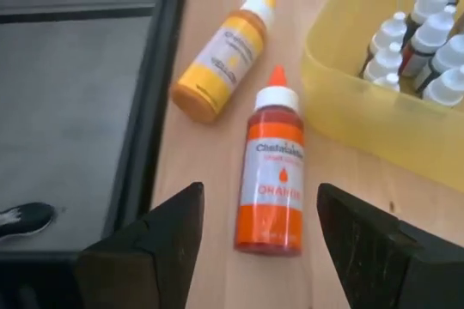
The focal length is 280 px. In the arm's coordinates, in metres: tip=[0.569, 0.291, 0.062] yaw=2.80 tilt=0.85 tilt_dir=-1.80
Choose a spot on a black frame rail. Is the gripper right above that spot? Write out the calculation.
Black frame rail: pixel (156, 77)
Going straight down, the gripper lands at: (266, 215)
Offset right in the image: about -0.081 m
Offset up in the image: about 0.120 m
Image right, in the arm's axes = (cos(yaw), sin(yaw)) = (cos(2.80), sin(2.80)) = (-0.942, 0.335)
Image up, in the arm's axes = (-sin(yaw), cos(yaw)) = (-0.335, -0.942)
Move = offset right * image right + offset up * image up = -0.081 * (-0.942, 0.335) + 0.120 * (-0.335, -0.942) = (0.036, -0.140) m
Goal = tip + move = (0.569, 0.291) + (0.036, -0.140) = (0.605, 0.151) m
Distance to move = sqrt(0.036^2 + (-0.140)^2) = 0.145 m
Lined up (within 0.02 m)? 0.145 >= 0.02, so no
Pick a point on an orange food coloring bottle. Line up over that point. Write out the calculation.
Orange food coloring bottle: pixel (277, 175)
Going straight down, the gripper lands at: (266, 215)
Offset right in the image: about 0.006 m
Offset up in the image: about 0.020 m
Image right, in the arm's axes = (cos(yaw), sin(yaw)) = (cos(2.80), sin(2.80)) = (-0.942, 0.335)
Image up, in the arm's axes = (-sin(yaw), cos(yaw)) = (-0.335, -0.942)
Move = offset right * image right + offset up * image up = 0.006 * (-0.942, 0.335) + 0.020 * (-0.335, -0.942) = (-0.012, -0.017) m
Goal = tip + move = (0.569, 0.291) + (-0.012, -0.017) = (0.557, 0.274) m
Distance to move = sqrt((-0.012)^2 + (-0.017)^2) = 0.021 m
Lined up already (within 0.02 m)? 0.021 >= 0.02, so no
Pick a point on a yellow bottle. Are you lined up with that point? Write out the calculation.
Yellow bottle: pixel (220, 59)
Going straight down, the gripper lands at: (266, 215)
Offset right in the image: about -0.025 m
Offset up in the image: about 0.104 m
Image right, in the arm's axes = (cos(yaw), sin(yaw)) = (cos(2.80), sin(2.80)) = (-0.942, 0.335)
Image up, in the arm's axes = (-sin(yaw), cos(yaw)) = (-0.335, -0.942)
Move = offset right * image right + offset up * image up = -0.025 * (-0.942, 0.335) + 0.104 * (-0.335, -0.942) = (-0.011, -0.106) m
Goal = tip + move = (0.569, 0.291) + (-0.011, -0.106) = (0.558, 0.185) m
Distance to move = sqrt((-0.011)^2 + (-0.106)^2) = 0.107 m
Lined up (within 0.02 m)? 0.107 >= 0.02, so no
